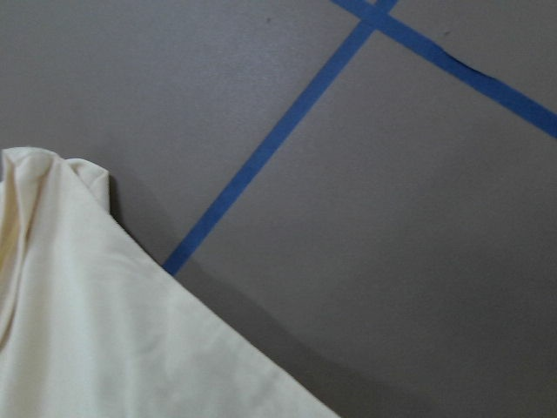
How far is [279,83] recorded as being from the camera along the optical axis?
0.760ft

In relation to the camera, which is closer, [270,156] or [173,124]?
[270,156]

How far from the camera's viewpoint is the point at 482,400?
180 millimetres

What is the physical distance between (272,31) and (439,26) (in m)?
0.092

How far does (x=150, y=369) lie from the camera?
21.0 centimetres

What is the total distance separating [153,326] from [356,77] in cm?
17.3

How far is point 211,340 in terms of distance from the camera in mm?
211

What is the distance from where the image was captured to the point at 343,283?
0.205m

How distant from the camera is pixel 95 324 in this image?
0.217 m

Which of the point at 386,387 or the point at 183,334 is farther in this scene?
the point at 183,334

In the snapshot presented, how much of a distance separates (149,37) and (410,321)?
233 millimetres

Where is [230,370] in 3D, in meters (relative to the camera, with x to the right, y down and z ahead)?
(-0.025, 0.083, 0.205)

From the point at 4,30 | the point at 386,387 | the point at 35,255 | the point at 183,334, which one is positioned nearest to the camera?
the point at 386,387

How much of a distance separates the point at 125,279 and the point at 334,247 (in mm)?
116

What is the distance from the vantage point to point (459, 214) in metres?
0.195

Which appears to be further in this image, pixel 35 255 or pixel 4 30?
pixel 4 30

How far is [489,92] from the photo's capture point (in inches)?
7.86

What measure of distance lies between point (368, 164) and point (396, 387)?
110mm

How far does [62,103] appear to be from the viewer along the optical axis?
0.273 m

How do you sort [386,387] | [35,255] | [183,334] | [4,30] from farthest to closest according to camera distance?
[4,30]
[35,255]
[183,334]
[386,387]

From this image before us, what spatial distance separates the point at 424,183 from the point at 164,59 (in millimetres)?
176

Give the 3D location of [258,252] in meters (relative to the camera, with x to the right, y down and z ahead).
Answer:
(-0.012, 0.024, 0.219)

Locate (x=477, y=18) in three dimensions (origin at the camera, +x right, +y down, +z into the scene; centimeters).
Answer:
(10.2, -9.7, 20.7)
